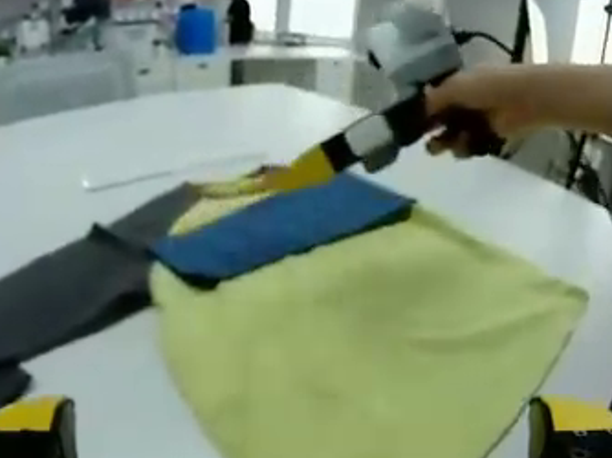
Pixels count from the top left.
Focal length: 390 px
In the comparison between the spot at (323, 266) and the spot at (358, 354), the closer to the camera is the spot at (358, 354).
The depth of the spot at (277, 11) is 222.7 inches.
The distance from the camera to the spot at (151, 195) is 18.0 inches.
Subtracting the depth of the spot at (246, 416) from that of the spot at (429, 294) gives 4.6 inches.
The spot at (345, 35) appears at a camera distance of 196.5 inches.
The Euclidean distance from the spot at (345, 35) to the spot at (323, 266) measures 213.5 inches.
